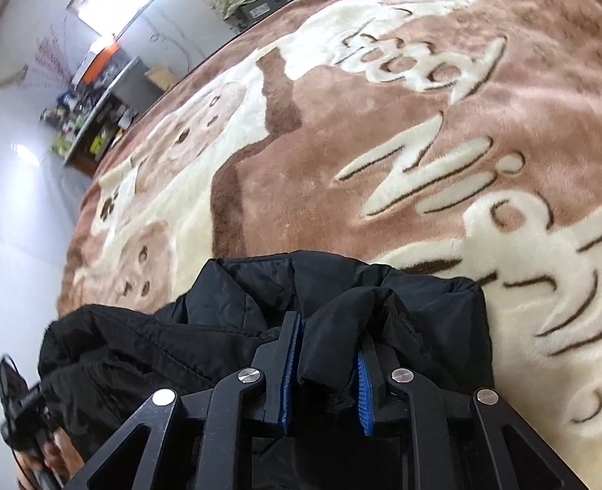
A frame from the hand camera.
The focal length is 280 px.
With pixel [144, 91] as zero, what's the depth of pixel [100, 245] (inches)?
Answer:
-26.1 inches
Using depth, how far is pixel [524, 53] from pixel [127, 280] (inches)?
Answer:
29.8 inches
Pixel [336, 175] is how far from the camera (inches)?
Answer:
11.9 inches
